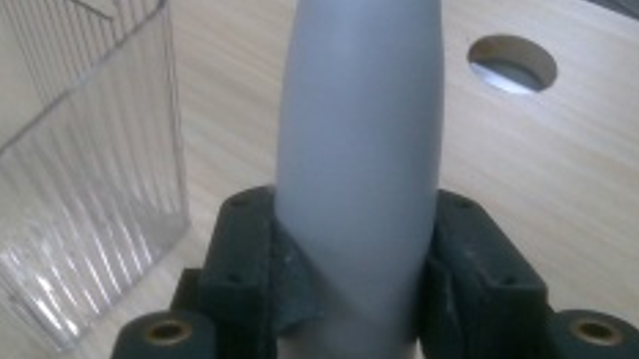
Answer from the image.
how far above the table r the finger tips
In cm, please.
12.9 cm
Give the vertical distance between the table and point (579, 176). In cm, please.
0.0 cm
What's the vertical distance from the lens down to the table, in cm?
22.3 cm
